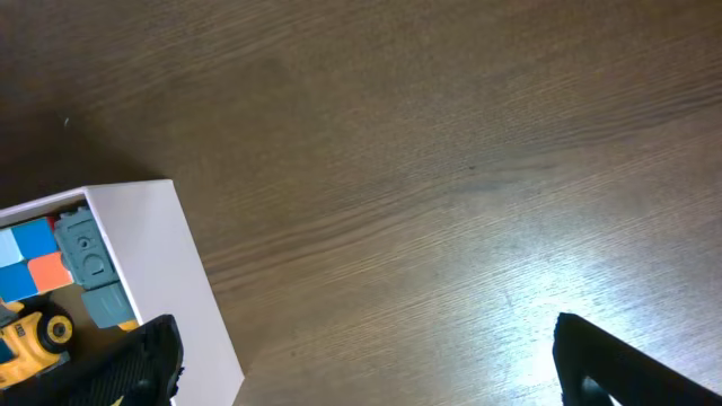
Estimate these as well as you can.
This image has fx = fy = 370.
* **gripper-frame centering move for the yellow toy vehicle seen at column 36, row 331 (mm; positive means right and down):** [-244, 132]
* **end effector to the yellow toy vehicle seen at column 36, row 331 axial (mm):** 136
